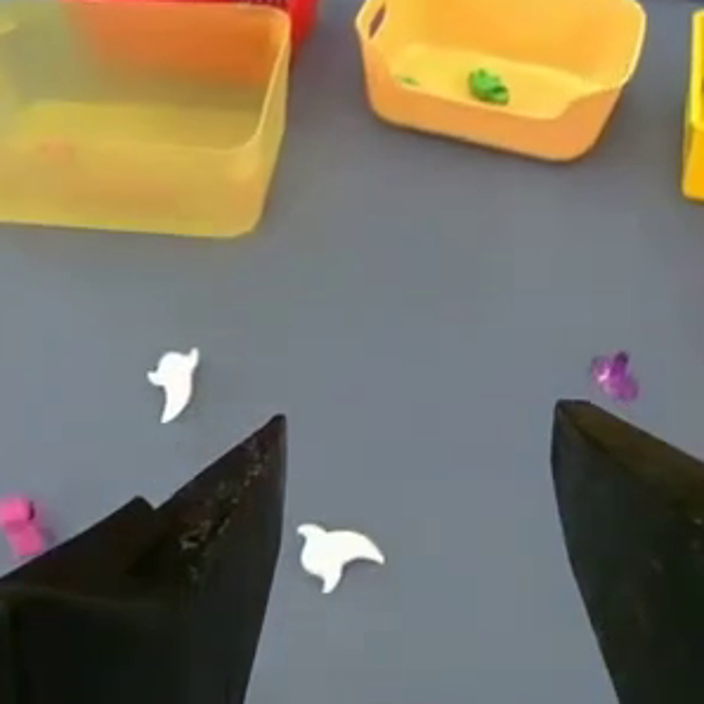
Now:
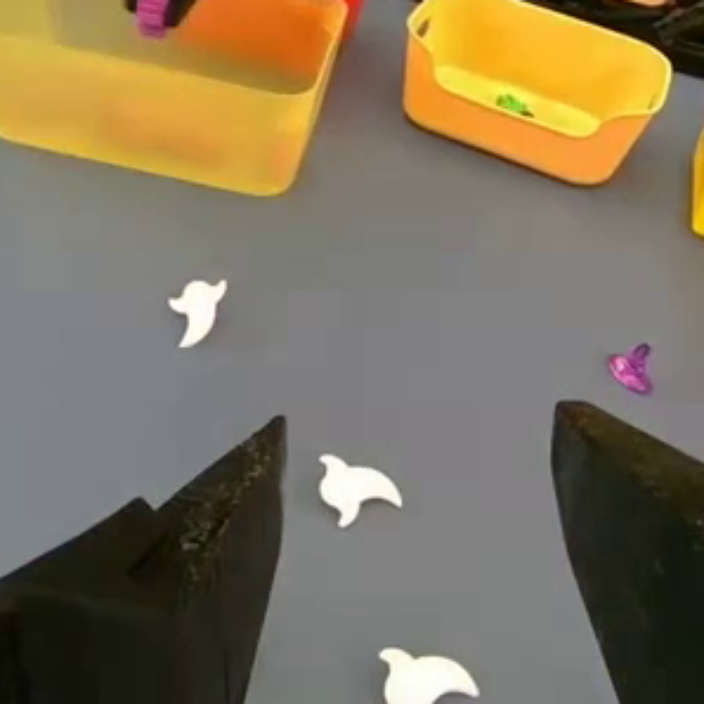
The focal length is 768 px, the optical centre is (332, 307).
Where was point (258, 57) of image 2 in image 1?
[215, 80]
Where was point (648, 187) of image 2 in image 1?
[639, 143]
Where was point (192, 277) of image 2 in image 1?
[165, 349]
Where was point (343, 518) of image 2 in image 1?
[326, 585]
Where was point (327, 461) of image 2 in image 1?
[305, 531]
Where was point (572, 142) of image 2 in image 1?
[543, 125]
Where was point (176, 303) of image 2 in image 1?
[153, 376]
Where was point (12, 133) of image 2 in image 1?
out of view
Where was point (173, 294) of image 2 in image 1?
[150, 367]
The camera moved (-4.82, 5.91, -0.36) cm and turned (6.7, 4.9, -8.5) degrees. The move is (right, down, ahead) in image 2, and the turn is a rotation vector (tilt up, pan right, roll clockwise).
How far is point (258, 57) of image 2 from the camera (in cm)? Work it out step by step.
Same point in image 1: (215, 80)
Lens distortion: small
Corrected for the turn = (215, 80) rotated by (-6.7, -4.9, 8.5) degrees = (179, 153)
Disparity in y = 153 − 57 = 96 px
Pixels from centre = 153 − 307 = -154 px
Depth = (focal length × move down − pixels from centre × move ahead) ÷ disparity = (768 × 5.91 − (-154) × (-0.36)) ÷ 96 = (4538.88 − 55.44) ÷ 96 = 4483.44 ÷ 96 = 46.7 cm
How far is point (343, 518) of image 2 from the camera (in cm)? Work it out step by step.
Same point in image 1: (326, 585)
Lens distortion: small
Corrected for the turn = (326, 585) rotated by (-6.7, -4.9, 8.5) degrees = (208, 684)
Disparity in y = 684 − 518 = 166 px
Pixels from centre = 684 − 307 = 377 px
Depth = (focal length × move down − pixels from centre × move ahead) ÷ disparity = (768 × 5.91 − 377 × (-0.36)) ÷ 166 = (4538.88 − (-135.72)) ÷ 166 = 4674.6 ÷ 166 = 28.2 cm
